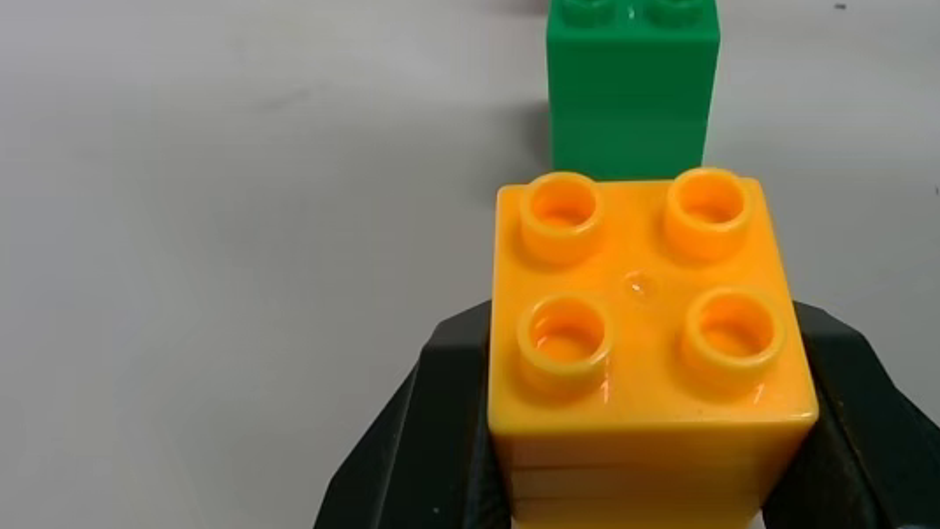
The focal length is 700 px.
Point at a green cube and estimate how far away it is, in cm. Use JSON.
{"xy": [635, 16], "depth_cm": 12.7}
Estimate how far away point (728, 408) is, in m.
0.067
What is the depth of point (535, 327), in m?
0.070
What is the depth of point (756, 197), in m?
0.081
